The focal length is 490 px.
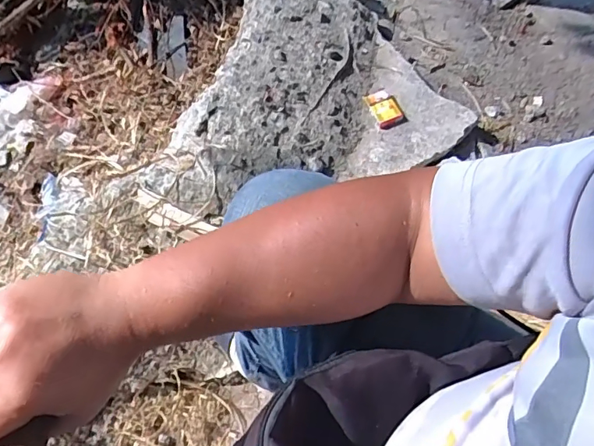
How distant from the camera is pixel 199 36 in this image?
121.5cm

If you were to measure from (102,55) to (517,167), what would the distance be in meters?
1.19

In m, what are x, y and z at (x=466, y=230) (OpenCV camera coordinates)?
(0.112, 0.005, 0.322)

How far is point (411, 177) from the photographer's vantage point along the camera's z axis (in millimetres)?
369

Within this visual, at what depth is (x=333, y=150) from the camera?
97.0 cm

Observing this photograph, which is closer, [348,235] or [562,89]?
[348,235]

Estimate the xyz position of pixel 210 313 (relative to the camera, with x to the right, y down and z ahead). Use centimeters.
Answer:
(-5.9, 6.2, 33.3)

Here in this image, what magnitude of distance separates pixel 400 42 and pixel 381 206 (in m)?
0.97

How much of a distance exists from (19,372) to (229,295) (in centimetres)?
13.0

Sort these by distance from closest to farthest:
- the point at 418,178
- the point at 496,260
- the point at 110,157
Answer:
the point at 496,260, the point at 418,178, the point at 110,157

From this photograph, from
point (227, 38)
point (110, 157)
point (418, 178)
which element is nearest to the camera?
point (418, 178)

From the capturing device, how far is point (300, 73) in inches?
39.92

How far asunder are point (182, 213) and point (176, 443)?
0.37 m

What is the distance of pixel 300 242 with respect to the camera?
336 millimetres

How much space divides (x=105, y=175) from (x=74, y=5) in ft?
2.09

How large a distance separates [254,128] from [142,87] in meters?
0.40

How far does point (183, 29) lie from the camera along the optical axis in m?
1.21

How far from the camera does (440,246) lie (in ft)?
1.08

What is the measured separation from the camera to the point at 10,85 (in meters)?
1.20

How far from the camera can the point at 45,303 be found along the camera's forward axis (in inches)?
12.19

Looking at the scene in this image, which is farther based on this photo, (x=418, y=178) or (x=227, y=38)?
(x=227, y=38)

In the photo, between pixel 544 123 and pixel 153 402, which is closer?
pixel 153 402

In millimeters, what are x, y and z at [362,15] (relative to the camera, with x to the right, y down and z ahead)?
(154, -491, 1151)
